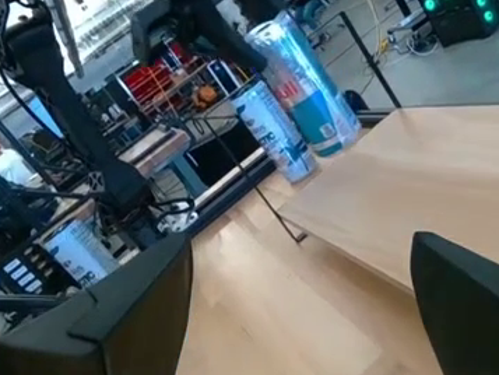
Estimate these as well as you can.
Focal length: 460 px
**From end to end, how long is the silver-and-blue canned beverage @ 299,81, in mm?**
136

